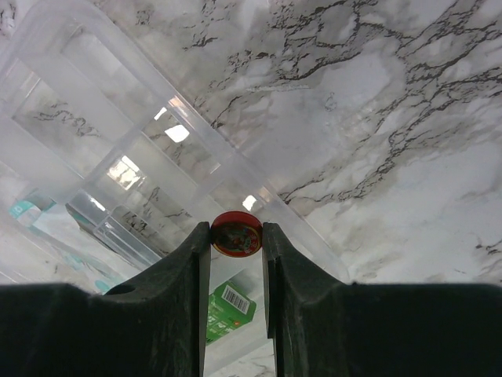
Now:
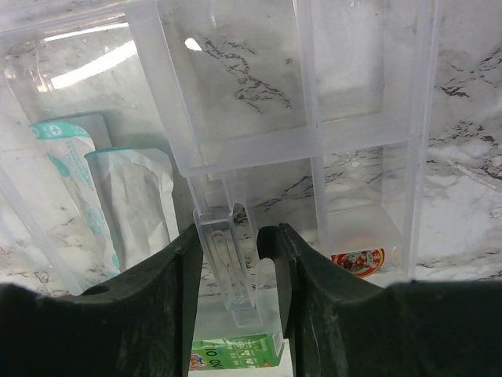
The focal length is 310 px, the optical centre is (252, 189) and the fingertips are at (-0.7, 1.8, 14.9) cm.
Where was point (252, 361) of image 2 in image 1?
[223, 324]
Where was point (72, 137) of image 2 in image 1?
[28, 209]
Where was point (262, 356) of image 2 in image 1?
[226, 317]
